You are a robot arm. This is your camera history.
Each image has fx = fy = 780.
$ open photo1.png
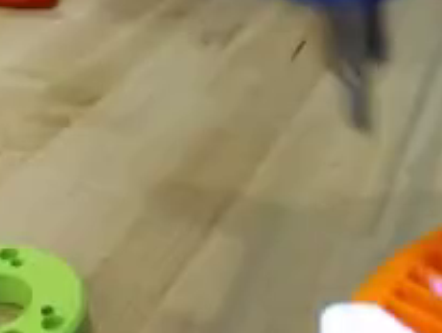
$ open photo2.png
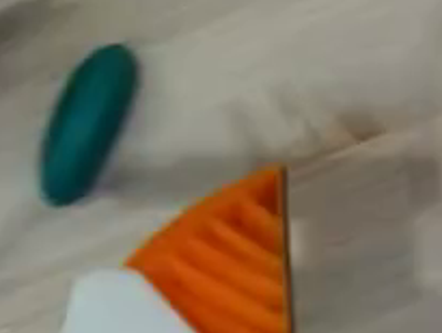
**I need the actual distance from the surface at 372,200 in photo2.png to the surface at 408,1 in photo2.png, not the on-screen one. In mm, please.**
Around 120 mm, point to point.

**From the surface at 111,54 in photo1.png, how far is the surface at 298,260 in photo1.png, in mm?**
My estimate is 293 mm.

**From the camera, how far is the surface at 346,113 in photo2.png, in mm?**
Approximately 450 mm.

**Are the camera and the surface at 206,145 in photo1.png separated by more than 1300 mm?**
no

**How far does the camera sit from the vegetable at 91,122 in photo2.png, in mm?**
It's about 415 mm away.

